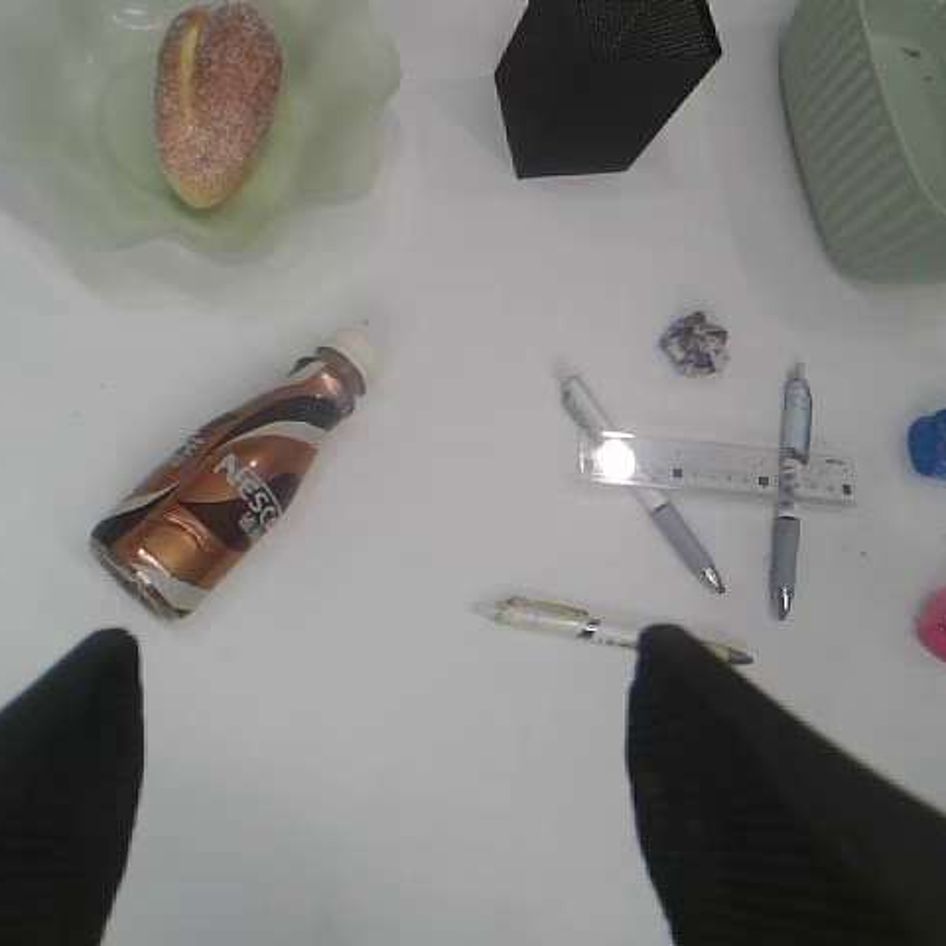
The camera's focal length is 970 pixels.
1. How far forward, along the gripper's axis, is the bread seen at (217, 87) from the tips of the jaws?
About 40.4 cm, forward only.
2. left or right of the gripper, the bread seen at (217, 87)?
Left, judging by the image.
